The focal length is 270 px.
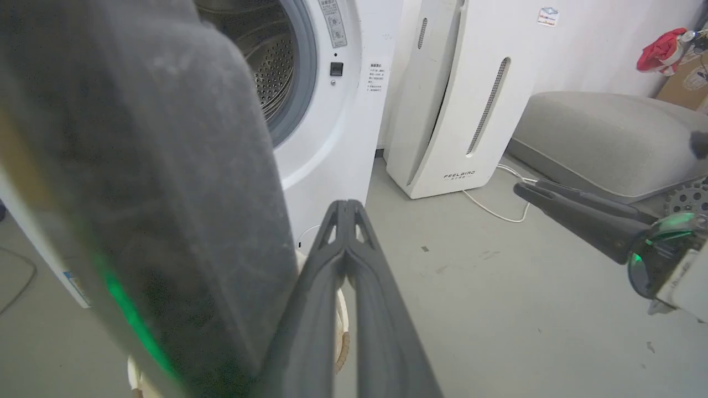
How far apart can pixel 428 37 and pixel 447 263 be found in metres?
0.66

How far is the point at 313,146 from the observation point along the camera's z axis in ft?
1.71

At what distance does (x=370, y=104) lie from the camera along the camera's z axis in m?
0.49

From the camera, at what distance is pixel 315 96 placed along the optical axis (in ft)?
1.54

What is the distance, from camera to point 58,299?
53.7 cm

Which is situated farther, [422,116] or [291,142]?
[422,116]

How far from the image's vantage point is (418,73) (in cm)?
85.3

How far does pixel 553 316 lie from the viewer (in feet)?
2.12

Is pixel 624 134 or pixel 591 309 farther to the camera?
pixel 624 134

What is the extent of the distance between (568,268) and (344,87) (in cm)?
84.1

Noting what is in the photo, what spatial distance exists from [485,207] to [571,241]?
291 millimetres

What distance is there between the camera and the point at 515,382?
514mm

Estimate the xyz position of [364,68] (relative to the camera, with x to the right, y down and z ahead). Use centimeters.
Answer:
(2.5, -20.8, 45.4)

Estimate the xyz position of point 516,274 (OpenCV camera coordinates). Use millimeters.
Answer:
(467, 231, 742)

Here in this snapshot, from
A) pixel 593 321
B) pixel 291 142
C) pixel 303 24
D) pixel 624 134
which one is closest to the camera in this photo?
pixel 303 24

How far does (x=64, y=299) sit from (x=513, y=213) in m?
1.28

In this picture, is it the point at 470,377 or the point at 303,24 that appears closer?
the point at 303,24

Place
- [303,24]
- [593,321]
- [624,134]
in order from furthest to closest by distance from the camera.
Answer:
1. [624,134]
2. [593,321]
3. [303,24]

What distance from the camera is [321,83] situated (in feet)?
1.50

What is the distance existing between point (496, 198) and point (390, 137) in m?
0.49

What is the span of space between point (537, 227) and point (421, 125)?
0.54 metres

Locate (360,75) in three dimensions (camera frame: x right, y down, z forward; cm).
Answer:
(1.9, -20.0, 46.0)

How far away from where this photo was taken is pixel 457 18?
680 millimetres
